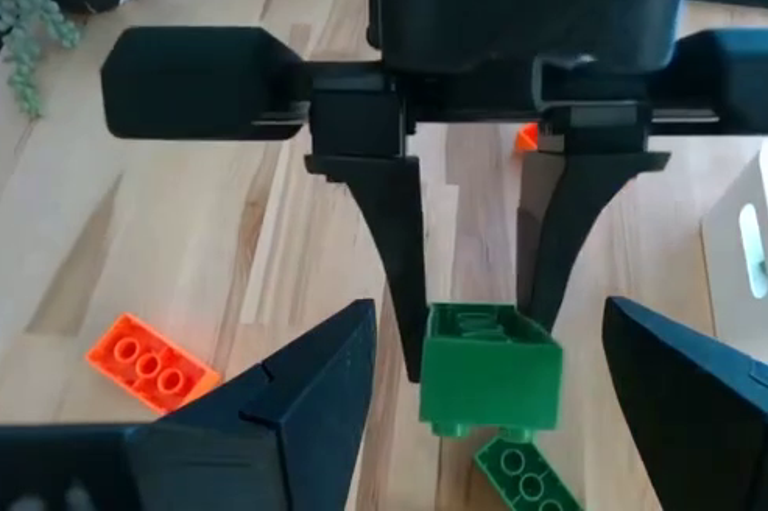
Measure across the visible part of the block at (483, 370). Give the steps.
Real size: about 3.3 cm
Edges: (421, 368), (561, 374)
Apparent size = sqrt((561 - 421)^2 + (374 - 368)^2) = 140 px
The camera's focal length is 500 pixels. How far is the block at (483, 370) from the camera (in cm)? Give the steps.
Distance = focal length * real size / apparent size = 500 * 3.3 / 140 = 11.8 cm
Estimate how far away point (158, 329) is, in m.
0.31
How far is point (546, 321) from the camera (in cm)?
15.8
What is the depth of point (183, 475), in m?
0.04
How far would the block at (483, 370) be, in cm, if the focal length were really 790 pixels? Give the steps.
Distance = focal length * real size / apparent size = 790 * 3.3 / 140 = 18.6 cm
